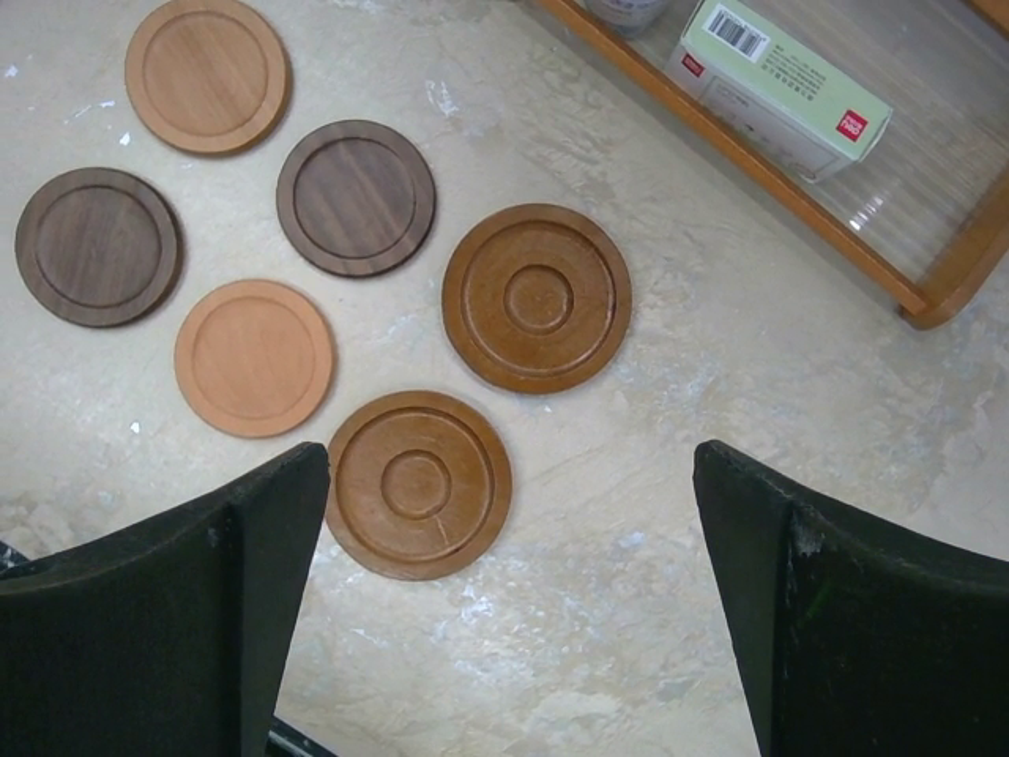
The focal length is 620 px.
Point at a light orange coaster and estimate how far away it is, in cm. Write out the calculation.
Pixel: (254, 347)
Endpoints: (175, 358), (335, 358)
Size in the image = 335 - 175 = 160 px
Real size ≈ 9.0 cm
Distance = focal length * real size / size in the image = 620 * 9.0 / 160 = 34.9 cm
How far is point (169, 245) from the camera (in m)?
0.346
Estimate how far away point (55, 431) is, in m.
0.352
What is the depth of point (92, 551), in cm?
8.4
